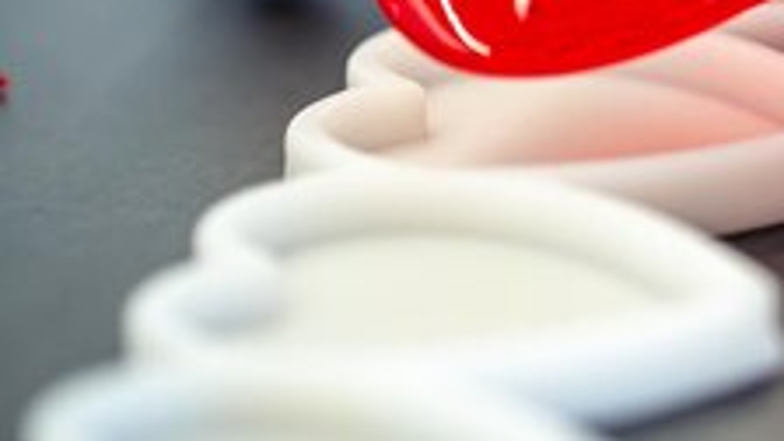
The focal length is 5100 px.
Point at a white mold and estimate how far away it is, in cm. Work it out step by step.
Position in the image: (467, 295)
Opposite edges: (152, 281), (782, 323)
Size in the image = √((782 − 152)² + (323 − 281)²) = 631 px
Real size ≈ 5.3 cm
Depth = focal length × real size / size in the image = 5100 × 5.3 / 631 = 42.8 cm
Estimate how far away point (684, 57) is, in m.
0.475
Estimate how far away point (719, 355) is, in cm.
42.2
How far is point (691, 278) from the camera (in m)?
0.429
